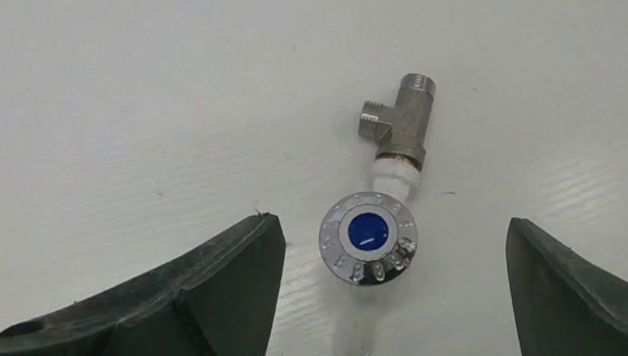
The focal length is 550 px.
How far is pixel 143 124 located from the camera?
30.6 cm

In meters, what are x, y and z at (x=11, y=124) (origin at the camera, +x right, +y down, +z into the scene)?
(-0.151, -0.028, 0.306)

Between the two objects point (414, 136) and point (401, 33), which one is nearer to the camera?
point (414, 136)

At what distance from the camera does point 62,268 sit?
0.283 metres

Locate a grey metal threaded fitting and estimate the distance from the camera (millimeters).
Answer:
[399, 119], 289 millimeters

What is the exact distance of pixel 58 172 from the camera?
0.298 metres

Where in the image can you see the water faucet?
[357, 326]

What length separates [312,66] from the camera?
12.56 inches

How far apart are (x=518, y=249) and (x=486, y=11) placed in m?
0.249

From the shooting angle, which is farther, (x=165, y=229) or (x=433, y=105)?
(x=433, y=105)

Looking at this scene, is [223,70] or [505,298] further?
[223,70]

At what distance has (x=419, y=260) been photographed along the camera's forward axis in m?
0.283

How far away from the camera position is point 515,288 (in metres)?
0.130

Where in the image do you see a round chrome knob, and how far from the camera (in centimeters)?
[368,240], 20.6 centimeters

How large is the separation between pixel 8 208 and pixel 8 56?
0.085m

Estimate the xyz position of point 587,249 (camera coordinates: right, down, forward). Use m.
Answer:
(0.152, 0.040, 0.285)

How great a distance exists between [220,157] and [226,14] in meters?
0.089

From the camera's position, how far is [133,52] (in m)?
0.321

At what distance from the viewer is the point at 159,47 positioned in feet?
1.055

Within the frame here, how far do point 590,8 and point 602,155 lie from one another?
0.107 m
